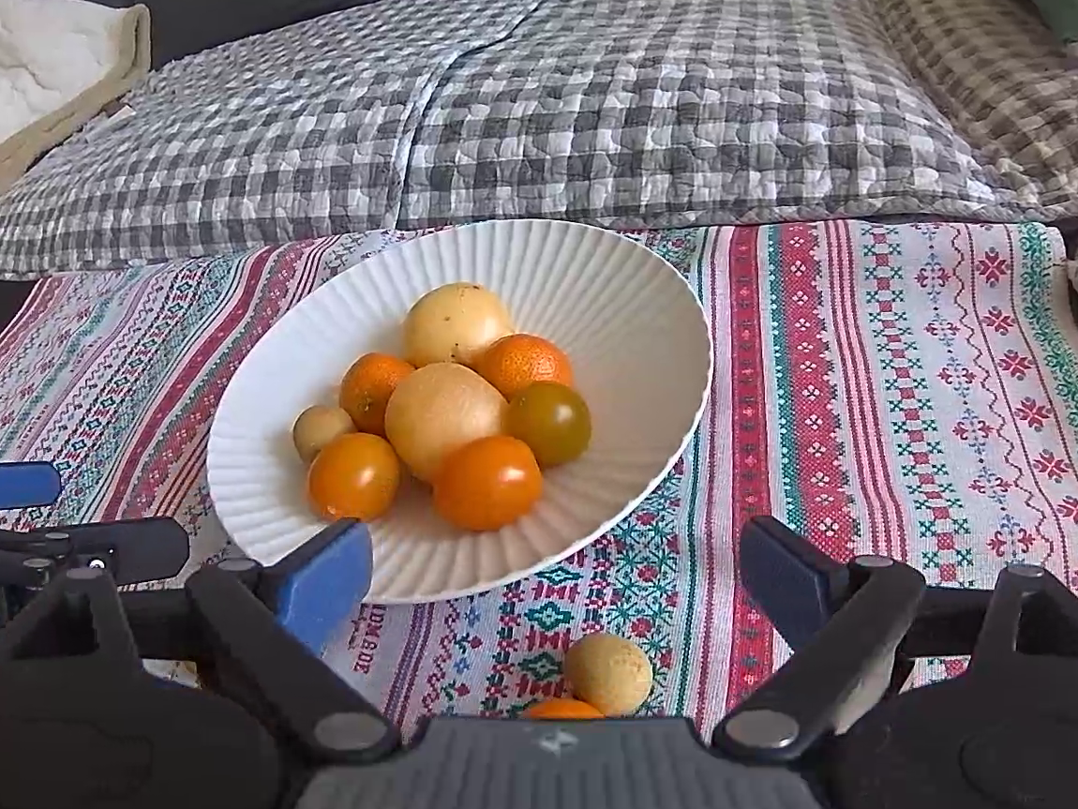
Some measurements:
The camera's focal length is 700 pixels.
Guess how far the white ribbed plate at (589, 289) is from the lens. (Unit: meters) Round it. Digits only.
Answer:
0.32
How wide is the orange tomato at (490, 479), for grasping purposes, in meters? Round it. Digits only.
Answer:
0.04
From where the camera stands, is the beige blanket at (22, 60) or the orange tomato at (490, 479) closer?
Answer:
orange tomato
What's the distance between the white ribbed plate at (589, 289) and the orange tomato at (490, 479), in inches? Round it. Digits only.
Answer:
5
